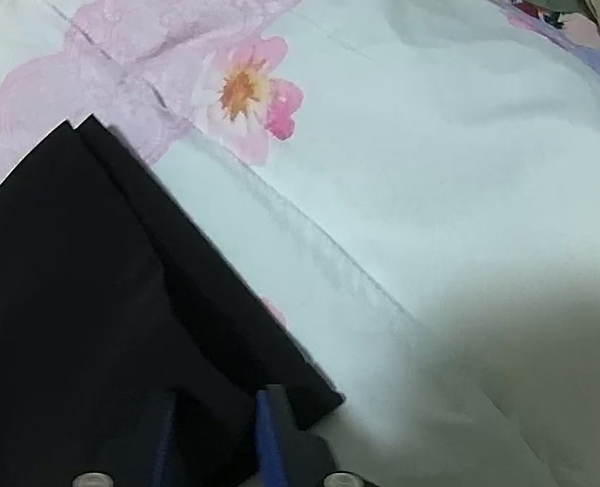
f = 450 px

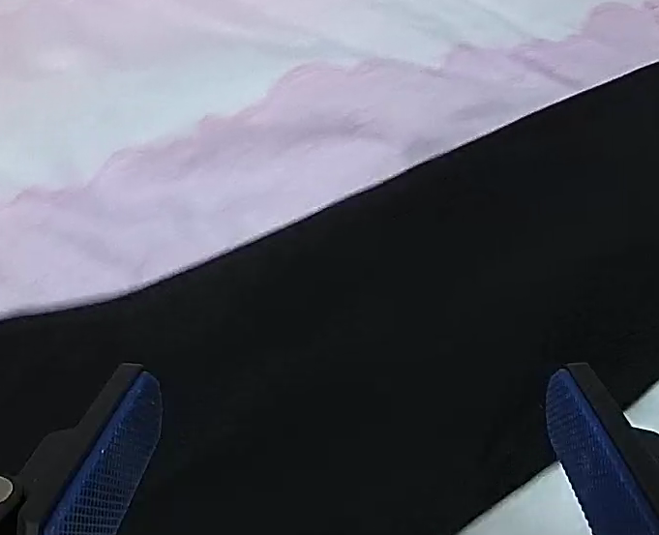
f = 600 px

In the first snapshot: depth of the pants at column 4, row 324 154 millimetres
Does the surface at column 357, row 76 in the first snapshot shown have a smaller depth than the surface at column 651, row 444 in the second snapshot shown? no
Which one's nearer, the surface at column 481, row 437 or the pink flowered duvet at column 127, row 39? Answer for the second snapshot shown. the surface at column 481, row 437
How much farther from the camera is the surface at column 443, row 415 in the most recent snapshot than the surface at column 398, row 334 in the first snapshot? 190 millimetres
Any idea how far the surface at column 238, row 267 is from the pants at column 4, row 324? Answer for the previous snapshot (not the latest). 104 millimetres
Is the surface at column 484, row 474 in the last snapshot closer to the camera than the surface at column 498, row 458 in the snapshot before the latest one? no
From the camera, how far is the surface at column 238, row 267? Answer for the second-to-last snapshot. 148 millimetres
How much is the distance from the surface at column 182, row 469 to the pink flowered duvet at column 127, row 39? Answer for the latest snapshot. 345 millimetres
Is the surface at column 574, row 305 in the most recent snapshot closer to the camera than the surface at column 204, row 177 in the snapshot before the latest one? no
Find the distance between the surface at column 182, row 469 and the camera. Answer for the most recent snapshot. 307 millimetres
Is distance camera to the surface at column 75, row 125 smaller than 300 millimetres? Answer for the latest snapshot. no
